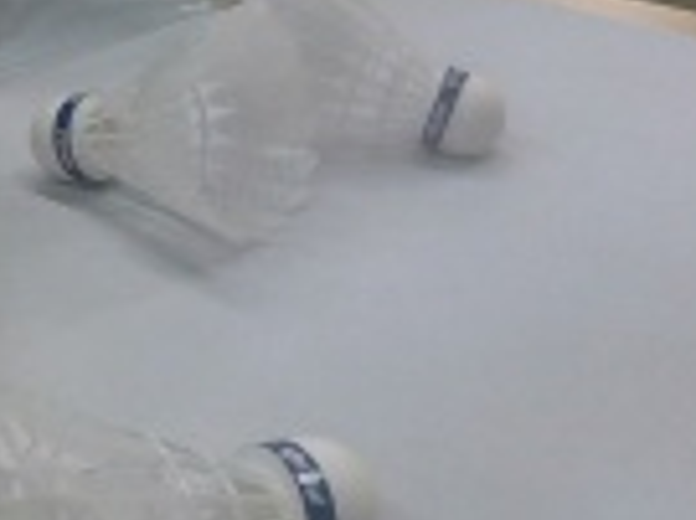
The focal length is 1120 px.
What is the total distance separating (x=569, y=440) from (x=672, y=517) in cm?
2.7

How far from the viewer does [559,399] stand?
0.246 metres

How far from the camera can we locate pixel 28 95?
388mm

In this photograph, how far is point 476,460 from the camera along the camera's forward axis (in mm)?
227

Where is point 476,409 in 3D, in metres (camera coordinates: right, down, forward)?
(0.027, 0.032, 0.242)

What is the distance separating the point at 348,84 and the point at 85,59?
12.9cm

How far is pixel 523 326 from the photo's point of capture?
0.271 m

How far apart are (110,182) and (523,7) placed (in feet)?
0.749

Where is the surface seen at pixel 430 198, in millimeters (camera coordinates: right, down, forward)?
(24, -18, 329)

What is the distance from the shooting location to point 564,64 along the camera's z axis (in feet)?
1.405

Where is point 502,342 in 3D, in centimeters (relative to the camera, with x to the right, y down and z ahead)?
(3.6, 1.9, 26.5)

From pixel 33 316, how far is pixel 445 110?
141mm

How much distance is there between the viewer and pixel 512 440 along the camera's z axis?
0.766 ft

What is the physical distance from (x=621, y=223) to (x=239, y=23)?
12.1 cm

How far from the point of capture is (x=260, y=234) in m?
0.307

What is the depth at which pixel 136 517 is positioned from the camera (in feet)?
0.497

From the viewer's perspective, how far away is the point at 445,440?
23.2 centimetres
